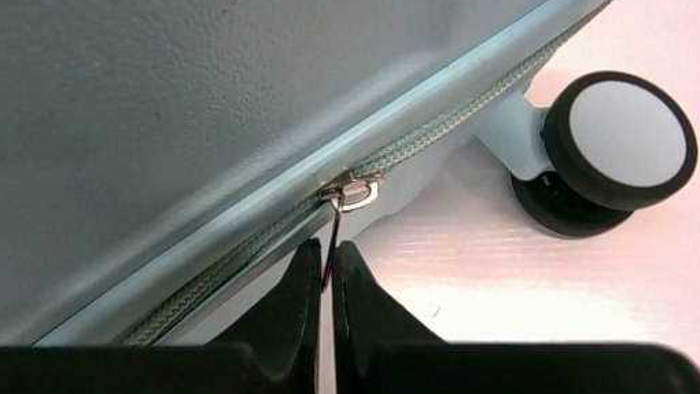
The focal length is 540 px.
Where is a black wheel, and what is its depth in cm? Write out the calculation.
Pixel: (548, 198)
Endpoints: (512, 180), (608, 230)
Apparent span = sqrt((608 - 512)^2 + (230 - 180)^2) = 108 px
True span: about 4.4 cm
Depth = focal length * true span / apparent span = 540 * 4.4 / 108 = 22.0 cm
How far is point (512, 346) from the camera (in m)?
0.034
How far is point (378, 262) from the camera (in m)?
0.232
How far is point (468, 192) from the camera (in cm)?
24.2
